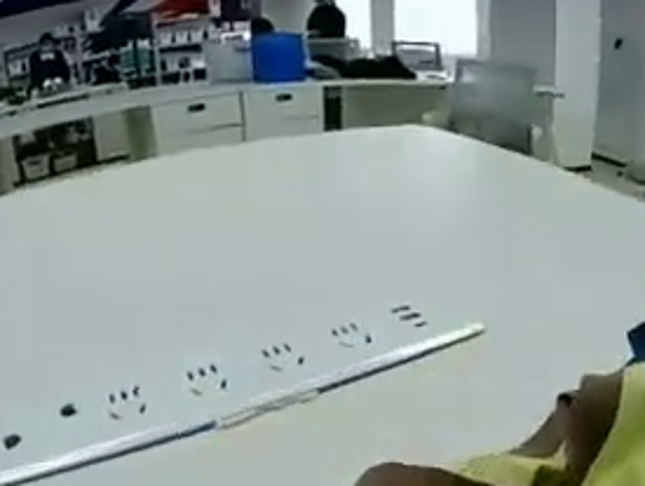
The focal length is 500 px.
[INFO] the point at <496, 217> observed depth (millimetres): 474
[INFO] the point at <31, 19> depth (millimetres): 5187
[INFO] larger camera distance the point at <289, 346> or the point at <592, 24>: point at <592, 24>
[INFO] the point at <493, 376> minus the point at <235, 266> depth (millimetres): -121
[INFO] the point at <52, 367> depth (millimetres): 247
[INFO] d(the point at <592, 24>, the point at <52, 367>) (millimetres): 4924
